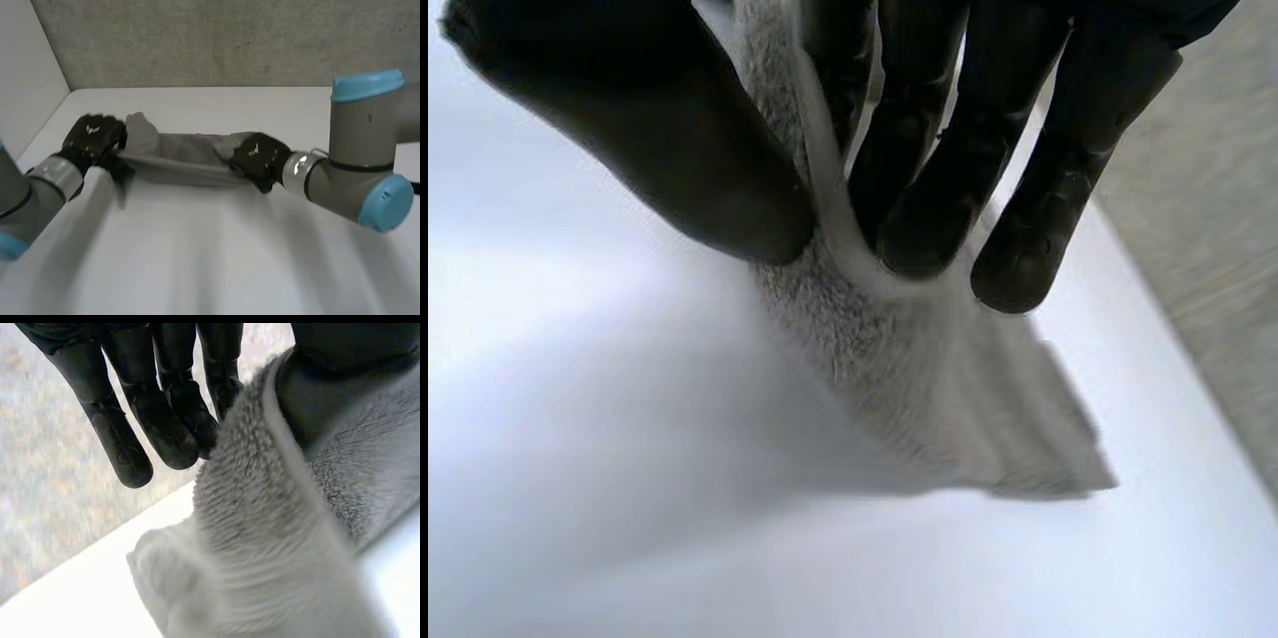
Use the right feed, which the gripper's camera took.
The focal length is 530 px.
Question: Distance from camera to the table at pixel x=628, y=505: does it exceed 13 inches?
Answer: no

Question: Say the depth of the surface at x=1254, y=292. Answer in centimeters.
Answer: It's about 53 centimeters away.

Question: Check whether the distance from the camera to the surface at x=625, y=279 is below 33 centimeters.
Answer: yes

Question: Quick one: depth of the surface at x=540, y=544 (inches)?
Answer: I'd estimate 7 inches.

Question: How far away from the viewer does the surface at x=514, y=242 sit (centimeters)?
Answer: 22 centimeters, roughly.

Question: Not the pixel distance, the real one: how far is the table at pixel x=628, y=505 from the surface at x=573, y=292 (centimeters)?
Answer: Around 9 centimeters.

